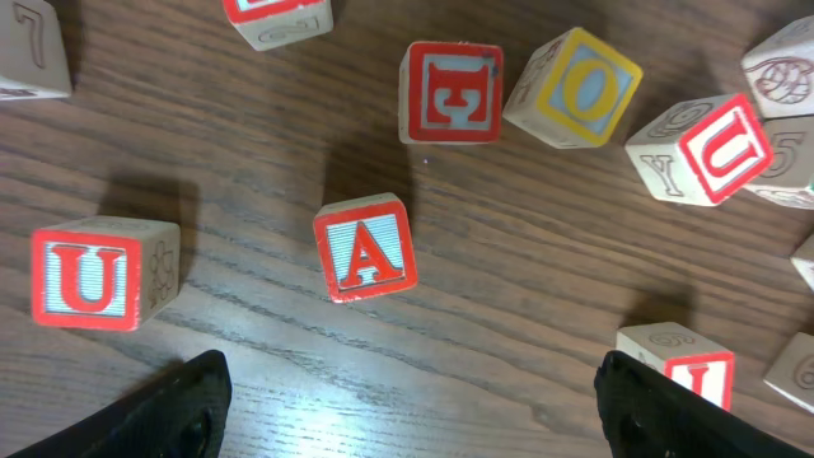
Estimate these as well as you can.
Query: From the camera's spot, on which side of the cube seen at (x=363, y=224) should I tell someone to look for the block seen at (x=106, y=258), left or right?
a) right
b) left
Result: b
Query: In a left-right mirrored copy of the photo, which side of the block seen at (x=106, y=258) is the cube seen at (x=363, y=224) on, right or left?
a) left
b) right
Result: a
